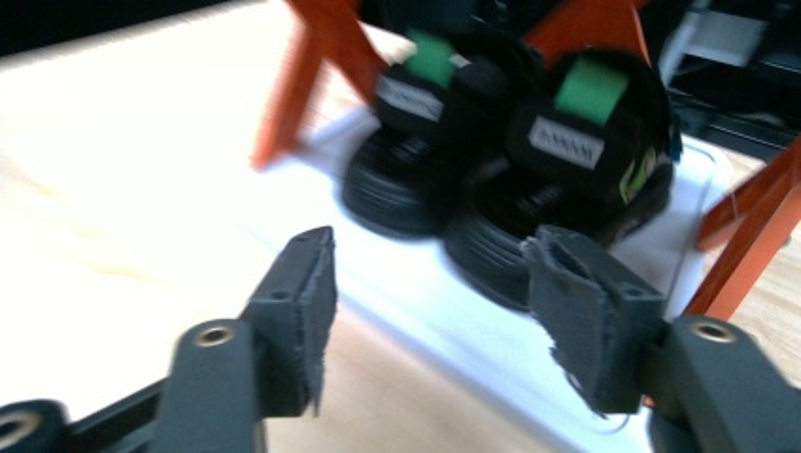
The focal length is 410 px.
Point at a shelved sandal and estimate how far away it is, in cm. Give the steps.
Location: (582, 180)
Opposite edges: (480, 291), (658, 78)
Size in pixels = √((658 - 480)² + (291 - 78)²) = 278 px
Actual size ≈ 12.1 cm
Distance = focal length × actual size / size in pixels = 410 × 12.1 / 278 = 17.8 cm
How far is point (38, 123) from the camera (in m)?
0.295
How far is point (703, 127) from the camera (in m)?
1.575
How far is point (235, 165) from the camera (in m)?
0.271
